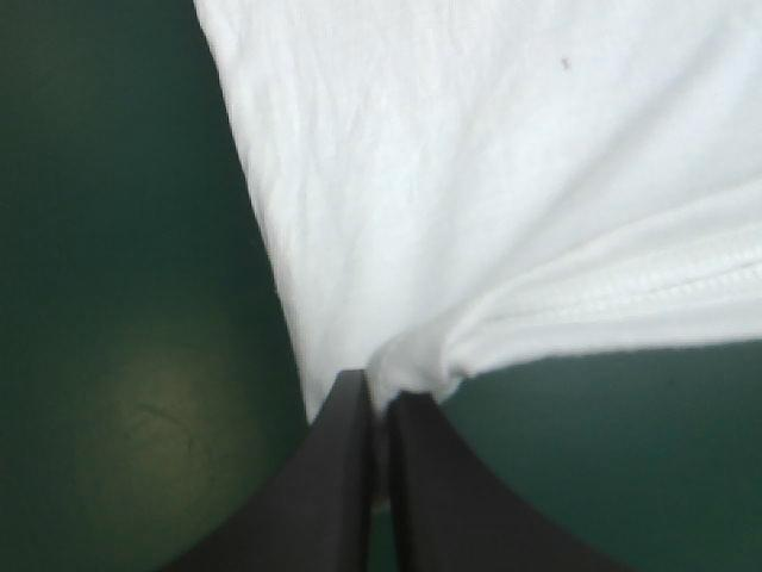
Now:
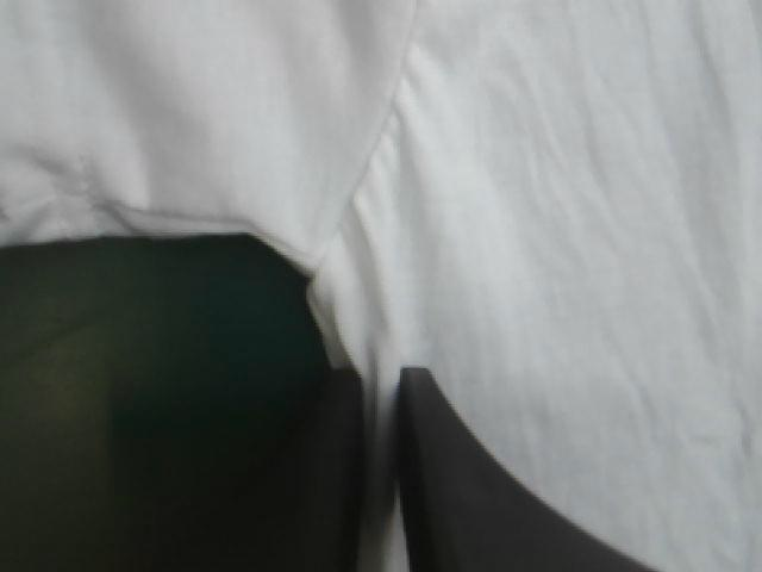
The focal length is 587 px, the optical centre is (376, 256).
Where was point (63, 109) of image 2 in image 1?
out of view
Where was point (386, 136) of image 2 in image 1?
out of view
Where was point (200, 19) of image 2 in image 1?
out of view
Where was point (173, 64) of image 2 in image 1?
out of view
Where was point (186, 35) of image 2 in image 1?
out of view
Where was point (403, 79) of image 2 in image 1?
out of view
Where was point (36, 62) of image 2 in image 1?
out of view
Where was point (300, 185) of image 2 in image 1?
out of view
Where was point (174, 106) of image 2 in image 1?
out of view
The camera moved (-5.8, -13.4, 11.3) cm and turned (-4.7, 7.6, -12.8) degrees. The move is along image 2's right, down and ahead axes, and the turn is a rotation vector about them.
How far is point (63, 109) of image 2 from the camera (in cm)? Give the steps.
Same point in image 1: out of view, so can't triangulate
Depth ≈ 11.3 cm
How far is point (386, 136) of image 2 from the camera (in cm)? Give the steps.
Same point in image 1: out of view, so can't triangulate
Depth ≈ 12.4 cm
